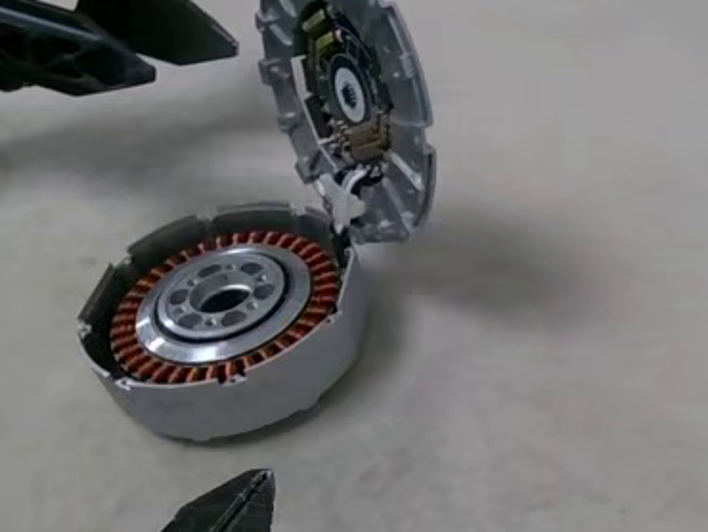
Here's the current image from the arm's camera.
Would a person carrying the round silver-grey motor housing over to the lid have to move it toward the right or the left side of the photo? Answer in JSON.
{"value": "right"}
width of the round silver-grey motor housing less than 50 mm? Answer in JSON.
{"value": false}
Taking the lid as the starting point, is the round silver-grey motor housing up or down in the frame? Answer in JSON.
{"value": "down"}
